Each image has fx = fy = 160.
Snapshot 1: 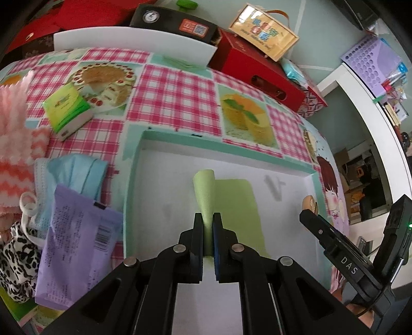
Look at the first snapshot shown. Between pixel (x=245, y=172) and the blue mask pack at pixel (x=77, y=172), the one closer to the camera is the blue mask pack at pixel (x=77, y=172).
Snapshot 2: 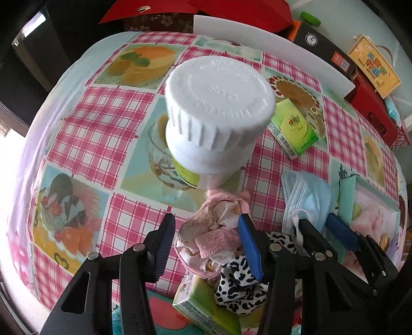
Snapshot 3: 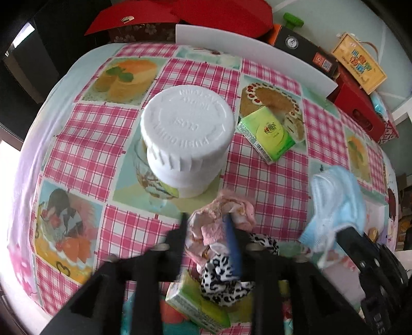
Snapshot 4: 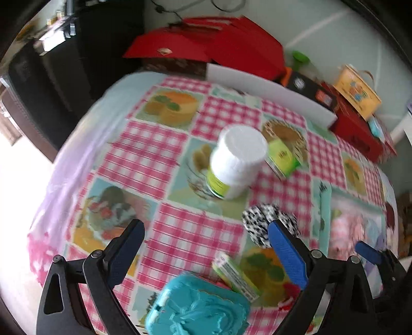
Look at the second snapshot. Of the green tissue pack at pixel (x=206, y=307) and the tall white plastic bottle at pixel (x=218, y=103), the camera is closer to the tall white plastic bottle.
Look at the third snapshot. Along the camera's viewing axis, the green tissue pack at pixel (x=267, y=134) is 0.167 metres out.
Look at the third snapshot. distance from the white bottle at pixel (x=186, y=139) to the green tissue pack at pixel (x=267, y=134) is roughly 0.129 metres
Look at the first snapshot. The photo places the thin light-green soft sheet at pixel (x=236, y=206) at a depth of 0.167 metres.
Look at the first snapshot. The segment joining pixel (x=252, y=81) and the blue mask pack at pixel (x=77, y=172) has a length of 0.435 metres.
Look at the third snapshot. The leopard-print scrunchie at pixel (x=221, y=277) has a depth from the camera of 0.104 metres.
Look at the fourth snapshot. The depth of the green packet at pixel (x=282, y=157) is 0.238 metres.
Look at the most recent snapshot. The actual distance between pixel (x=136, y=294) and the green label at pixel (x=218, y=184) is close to 0.184 metres.
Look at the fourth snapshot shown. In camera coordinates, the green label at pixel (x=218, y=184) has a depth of 0.186 metres.
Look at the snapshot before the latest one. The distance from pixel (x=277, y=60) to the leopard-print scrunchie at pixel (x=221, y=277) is 0.382 metres.
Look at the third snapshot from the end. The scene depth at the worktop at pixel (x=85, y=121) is 0.146 metres.
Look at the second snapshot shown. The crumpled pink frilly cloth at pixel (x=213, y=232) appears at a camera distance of 0.113 metres.
